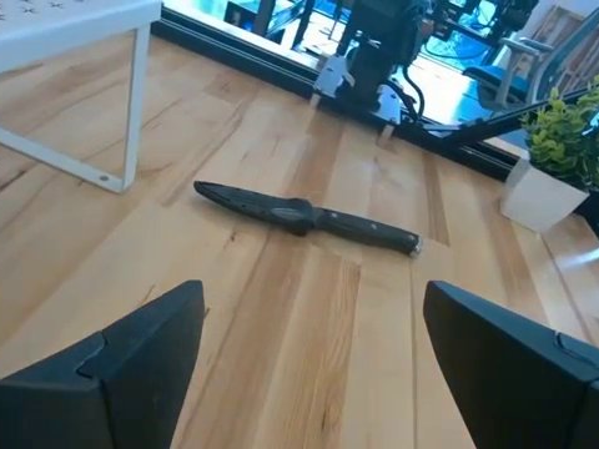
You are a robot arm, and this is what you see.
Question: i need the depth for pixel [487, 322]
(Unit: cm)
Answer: 8.1 cm

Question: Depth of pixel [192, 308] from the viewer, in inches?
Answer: 3.6 in

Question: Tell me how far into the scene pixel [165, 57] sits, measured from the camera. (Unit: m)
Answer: 0.506 m

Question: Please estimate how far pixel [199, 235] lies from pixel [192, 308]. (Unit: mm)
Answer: 205 mm

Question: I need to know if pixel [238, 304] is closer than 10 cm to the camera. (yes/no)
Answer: no

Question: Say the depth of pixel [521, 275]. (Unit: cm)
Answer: 40.2 cm

